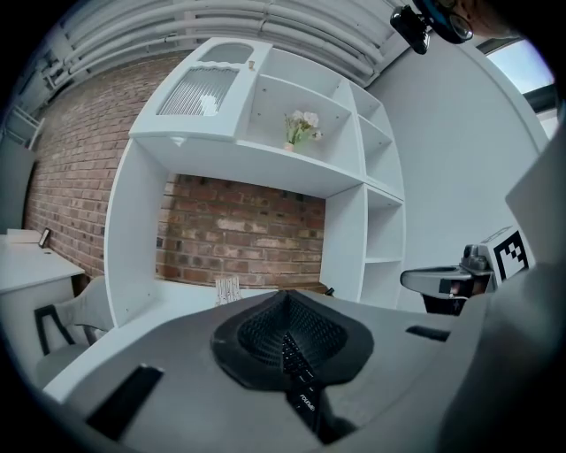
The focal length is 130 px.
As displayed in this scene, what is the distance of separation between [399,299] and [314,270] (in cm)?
42.5

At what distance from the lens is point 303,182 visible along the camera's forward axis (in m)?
0.471

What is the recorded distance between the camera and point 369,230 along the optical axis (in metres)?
0.651

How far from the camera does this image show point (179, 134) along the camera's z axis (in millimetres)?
228

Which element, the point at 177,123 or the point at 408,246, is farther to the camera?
the point at 408,246

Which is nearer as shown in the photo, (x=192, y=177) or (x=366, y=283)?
(x=192, y=177)

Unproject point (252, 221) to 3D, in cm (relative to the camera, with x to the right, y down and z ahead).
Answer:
(-14.4, -1.8, 58.6)

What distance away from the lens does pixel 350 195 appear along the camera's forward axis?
0.459 m

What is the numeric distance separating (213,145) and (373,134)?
0.713 meters

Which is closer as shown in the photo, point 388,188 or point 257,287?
point 388,188

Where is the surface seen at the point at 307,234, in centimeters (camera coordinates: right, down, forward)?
(11.4, 4.3, 66.4)

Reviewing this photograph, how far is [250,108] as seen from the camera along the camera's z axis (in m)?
0.405

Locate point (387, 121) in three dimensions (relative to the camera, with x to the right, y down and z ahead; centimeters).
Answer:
(58.9, -59.5, 53.1)

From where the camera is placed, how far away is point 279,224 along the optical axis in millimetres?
622

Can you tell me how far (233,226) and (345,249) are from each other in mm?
461

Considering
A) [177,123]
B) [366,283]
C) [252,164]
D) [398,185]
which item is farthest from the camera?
[366,283]

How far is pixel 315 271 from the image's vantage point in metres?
0.667

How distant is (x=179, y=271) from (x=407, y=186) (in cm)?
111.5

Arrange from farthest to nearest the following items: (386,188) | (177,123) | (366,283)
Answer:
(366,283)
(386,188)
(177,123)

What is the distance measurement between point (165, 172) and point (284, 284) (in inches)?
27.56

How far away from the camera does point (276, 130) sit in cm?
57.0

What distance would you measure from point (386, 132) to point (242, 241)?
3.105 ft

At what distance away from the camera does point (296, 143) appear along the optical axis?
47.7cm
